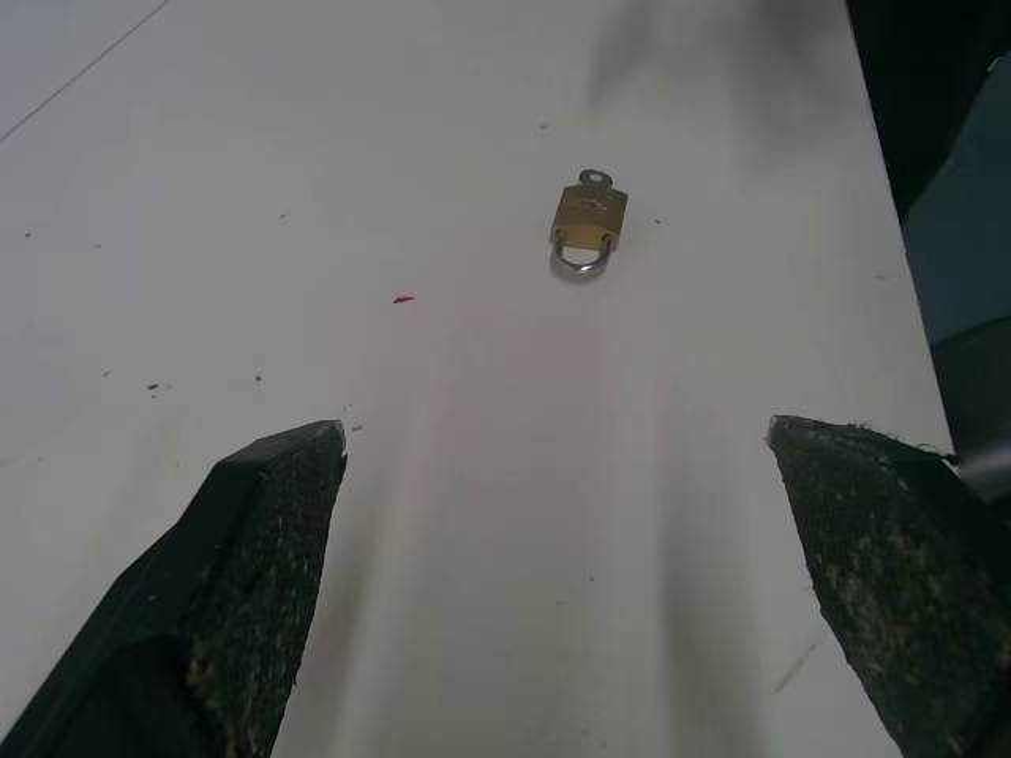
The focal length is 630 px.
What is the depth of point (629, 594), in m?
0.144
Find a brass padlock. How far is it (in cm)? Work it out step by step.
Pixel: (591, 209)
Opposite edges: (556, 212), (619, 231)
Size in pixels = sqrt((619 - 556)**2 + (231 - 212)**2) = 66 px
Actual size ~ 2.2 cm
Depth = focal length * actual size / size in pixels = 630 * 2.2 / 66 = 21.0 cm
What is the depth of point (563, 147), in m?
0.240
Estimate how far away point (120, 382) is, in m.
0.184
